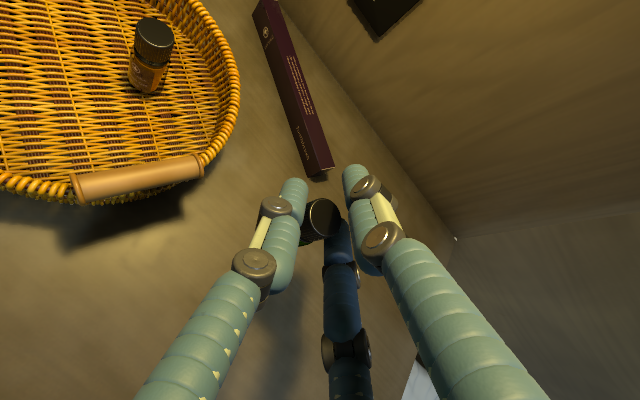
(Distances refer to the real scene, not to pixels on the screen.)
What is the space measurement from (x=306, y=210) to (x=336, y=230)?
0.020 m

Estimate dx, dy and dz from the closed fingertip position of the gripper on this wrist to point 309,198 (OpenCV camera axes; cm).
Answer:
(-1.6, -0.6, 14.7)

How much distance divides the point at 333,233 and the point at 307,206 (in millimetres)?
20

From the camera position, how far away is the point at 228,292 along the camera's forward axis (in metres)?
0.085

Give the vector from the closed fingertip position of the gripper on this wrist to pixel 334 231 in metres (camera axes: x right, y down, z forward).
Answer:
(0.003, 0.013, -0.006)

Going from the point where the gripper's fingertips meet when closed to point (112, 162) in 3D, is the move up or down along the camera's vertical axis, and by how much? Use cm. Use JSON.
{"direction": "up", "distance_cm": 3.2}

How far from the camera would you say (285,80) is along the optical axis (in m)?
0.309

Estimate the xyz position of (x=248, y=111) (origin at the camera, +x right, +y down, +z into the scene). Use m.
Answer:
(-0.072, -0.089, 0.297)

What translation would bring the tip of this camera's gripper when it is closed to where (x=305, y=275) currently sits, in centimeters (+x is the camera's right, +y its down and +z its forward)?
(-1.9, 7.0, 12.1)

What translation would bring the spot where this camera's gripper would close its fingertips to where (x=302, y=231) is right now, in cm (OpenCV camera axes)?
(-1.5, 1.3, -0.5)

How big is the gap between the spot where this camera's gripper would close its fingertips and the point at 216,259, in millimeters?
127

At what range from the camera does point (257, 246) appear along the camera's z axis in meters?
0.112

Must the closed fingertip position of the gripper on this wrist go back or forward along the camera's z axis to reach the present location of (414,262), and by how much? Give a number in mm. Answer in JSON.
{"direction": "back", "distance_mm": 90}

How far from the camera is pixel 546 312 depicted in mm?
460

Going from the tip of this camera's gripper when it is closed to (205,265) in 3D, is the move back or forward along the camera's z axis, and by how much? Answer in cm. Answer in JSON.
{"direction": "forward", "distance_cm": 7.0}

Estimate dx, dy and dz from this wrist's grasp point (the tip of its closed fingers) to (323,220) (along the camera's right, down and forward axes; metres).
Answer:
(-0.003, 0.007, -0.008)

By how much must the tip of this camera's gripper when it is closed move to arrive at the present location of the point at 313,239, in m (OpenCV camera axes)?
(-0.009, 0.018, -0.003)

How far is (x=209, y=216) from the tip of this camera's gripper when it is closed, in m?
0.128

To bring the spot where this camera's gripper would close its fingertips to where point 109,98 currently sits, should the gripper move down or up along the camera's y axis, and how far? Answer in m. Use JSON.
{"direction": "up", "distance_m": 0.081}

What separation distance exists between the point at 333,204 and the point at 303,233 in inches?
0.92
